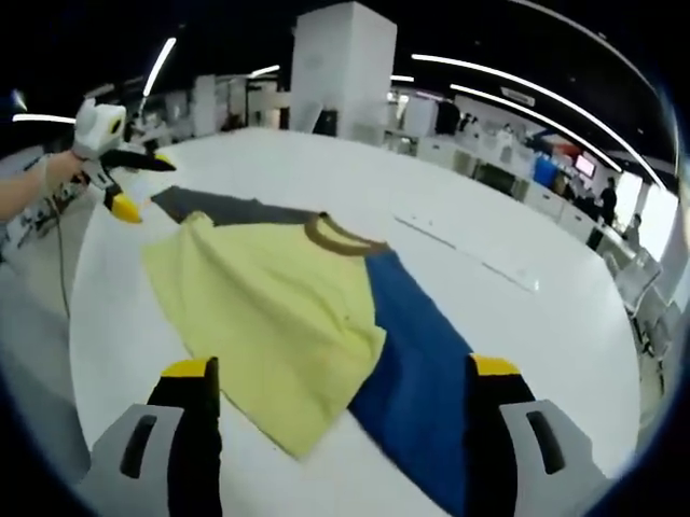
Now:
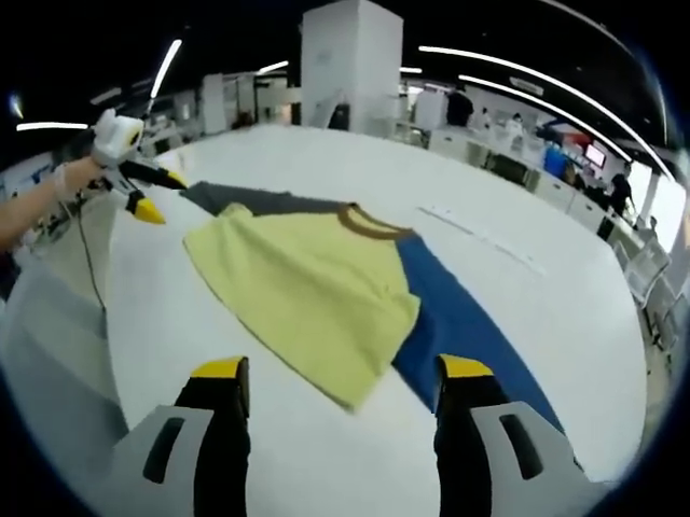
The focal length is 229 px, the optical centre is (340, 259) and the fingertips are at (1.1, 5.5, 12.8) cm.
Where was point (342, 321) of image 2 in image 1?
[295, 353]
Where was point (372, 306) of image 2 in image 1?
[330, 336]
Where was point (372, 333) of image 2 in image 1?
[327, 369]
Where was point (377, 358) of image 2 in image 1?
[331, 400]
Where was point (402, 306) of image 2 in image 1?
[365, 338]
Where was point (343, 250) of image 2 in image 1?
[305, 268]
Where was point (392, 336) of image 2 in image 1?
[351, 375]
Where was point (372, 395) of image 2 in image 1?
[323, 443]
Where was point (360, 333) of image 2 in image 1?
[314, 369]
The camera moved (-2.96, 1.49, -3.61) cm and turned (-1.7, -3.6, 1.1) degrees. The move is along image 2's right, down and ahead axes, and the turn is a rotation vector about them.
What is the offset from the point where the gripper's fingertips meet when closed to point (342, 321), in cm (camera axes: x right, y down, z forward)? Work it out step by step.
Match in image 1: (295, 353)
Lens distortion: too large to triangulate
Depth: about 21.7 cm
Right of the camera: about 0.1 cm
Down from the camera: about 6.0 cm
Offset = (right, down, depth) - fingertips = (0.1, 6.0, 21.7) - (1.1, 5.5, 12.8) = (-1.0, 0.5, 8.9) cm
Between the fingers? no
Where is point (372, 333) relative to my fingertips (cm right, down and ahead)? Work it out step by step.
Match in image 1: (327, 369)
Lens distortion: too large to triangulate
Depth: about 20.6 cm
Right of the camera: about 3.0 cm
Down from the camera: about 6.9 cm
Offset = (right, down, depth) - fingertips = (3.0, 6.9, 20.6) - (1.1, 5.5, 12.8) = (1.9, 1.4, 7.8) cm
Between the fingers? no
